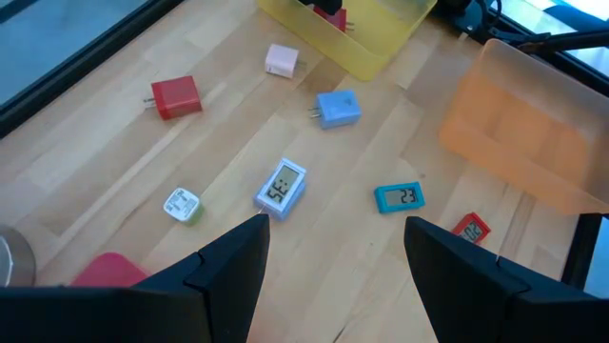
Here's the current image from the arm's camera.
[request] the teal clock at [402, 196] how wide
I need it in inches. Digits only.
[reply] 1.4
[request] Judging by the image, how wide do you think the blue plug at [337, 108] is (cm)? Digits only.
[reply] 6.1
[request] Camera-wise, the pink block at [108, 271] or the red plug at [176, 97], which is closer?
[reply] pink block
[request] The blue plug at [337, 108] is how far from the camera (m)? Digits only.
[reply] 0.439
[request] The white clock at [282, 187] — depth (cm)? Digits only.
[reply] 37.4
